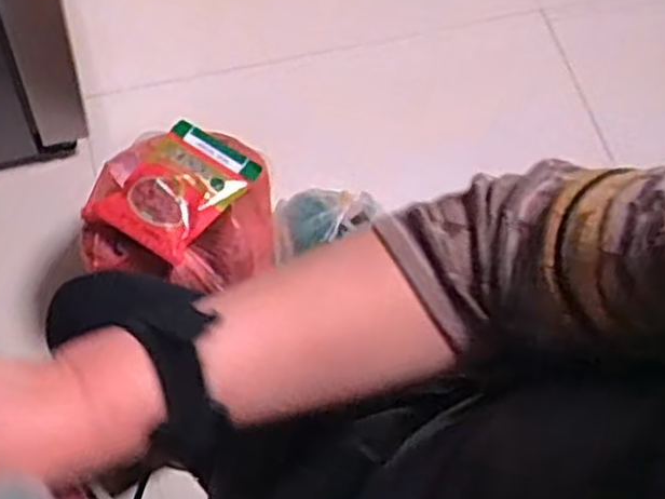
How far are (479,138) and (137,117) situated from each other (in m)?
0.691

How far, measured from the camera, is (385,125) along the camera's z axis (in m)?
1.536

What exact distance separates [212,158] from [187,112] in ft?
1.423

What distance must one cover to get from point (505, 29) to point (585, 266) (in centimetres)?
118.8

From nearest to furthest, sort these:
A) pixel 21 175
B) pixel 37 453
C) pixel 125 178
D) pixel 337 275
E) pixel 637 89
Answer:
pixel 37 453
pixel 337 275
pixel 125 178
pixel 21 175
pixel 637 89

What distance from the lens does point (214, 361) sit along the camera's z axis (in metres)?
0.333

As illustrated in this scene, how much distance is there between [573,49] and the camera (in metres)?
1.501

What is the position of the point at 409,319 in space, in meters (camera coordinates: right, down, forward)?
(0.031, 0.029, 0.366)

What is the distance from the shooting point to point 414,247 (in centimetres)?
36.8

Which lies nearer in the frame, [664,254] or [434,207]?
[664,254]

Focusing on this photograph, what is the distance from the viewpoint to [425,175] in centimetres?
164.1

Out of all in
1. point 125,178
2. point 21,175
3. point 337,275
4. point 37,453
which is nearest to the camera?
point 37,453

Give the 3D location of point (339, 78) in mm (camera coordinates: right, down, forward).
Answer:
(10, -298, 1429)

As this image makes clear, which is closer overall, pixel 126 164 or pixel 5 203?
pixel 126 164

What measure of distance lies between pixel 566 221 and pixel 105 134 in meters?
0.993

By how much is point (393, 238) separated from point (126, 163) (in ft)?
2.097

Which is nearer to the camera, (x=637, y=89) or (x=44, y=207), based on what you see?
(x=44, y=207)

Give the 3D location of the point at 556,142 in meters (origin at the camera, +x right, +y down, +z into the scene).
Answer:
(0.418, -0.209, 1.655)

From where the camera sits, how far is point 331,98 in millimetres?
1460

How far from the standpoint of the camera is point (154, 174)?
0.933 meters

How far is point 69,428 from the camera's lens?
11.82 inches

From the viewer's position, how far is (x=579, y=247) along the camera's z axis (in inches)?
13.22

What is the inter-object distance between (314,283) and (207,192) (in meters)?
0.591
